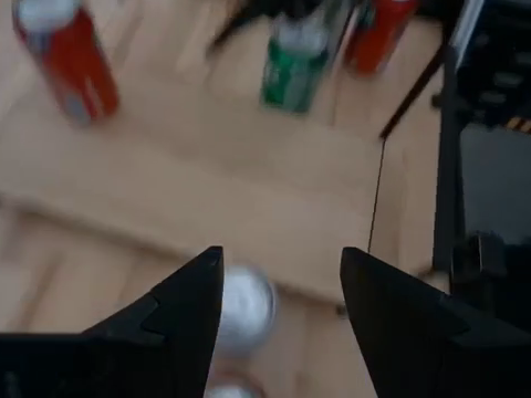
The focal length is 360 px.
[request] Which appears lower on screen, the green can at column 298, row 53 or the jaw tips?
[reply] the jaw tips
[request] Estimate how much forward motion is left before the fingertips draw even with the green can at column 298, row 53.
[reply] 29 centimetres
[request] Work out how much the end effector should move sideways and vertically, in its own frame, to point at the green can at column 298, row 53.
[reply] right 3 centimetres / up 7 centimetres
